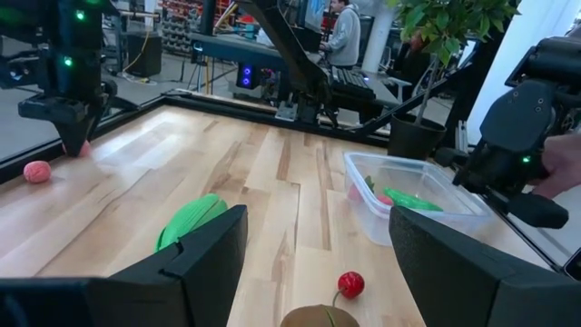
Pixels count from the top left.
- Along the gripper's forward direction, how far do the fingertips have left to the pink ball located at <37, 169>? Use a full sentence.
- In the pointing direction, the distance still to close between the jaws and the pink ball located at <37, 169> is 24.0 cm.
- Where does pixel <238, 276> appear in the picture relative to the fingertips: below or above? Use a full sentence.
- In the picture, pixel <238, 276> is below the fingertips.
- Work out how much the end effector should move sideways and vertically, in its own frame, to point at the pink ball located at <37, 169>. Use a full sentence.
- The gripper should go 32.8 cm to the left and 7.1 cm down.
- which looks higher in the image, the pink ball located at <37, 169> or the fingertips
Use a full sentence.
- In the image, the pink ball located at <37, 169> appears higher than the fingertips.
